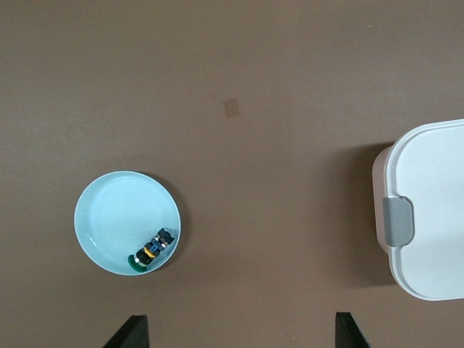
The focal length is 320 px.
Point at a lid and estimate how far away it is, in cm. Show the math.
Location: (452, 203)
Opposite edges: (452, 121), (452, 297)
Size in the image = 297 - 121 = 176 px
True size ≈ 23.2 cm
Depth = focal length * true size / size in the image = 320 * 23.2 / 176 = 42.2 cm
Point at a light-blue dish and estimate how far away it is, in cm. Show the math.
Location: (124, 207)
Opposite edges: (74, 223), (180, 223)
Size in the image = 180 - 74 = 106 px
True size ≈ 18.4 cm
Depth = focal length * true size / size in the image = 320 * 18.4 / 106 = 55.5 cm
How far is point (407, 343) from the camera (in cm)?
59.7
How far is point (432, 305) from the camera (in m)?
0.588
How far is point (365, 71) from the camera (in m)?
0.532
